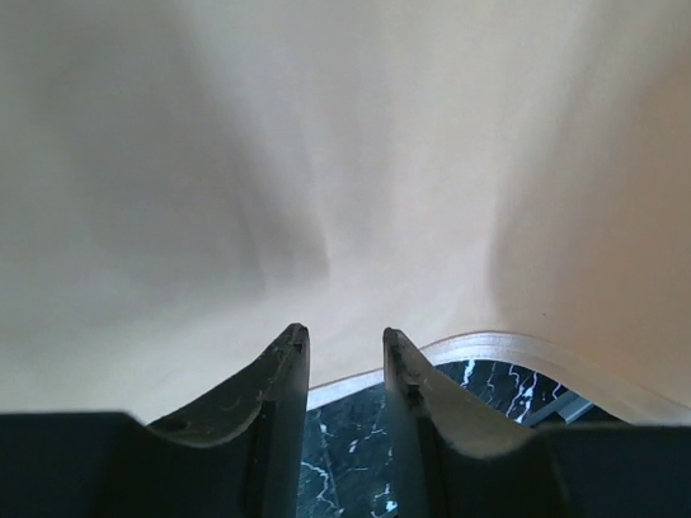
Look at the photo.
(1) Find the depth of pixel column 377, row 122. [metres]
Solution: 0.151
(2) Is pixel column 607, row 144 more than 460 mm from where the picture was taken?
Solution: no
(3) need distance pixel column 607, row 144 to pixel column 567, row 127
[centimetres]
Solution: 1.8
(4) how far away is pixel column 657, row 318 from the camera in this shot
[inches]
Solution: 7.5
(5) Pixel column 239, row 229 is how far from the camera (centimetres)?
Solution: 14.6
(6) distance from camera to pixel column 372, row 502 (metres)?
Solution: 0.284
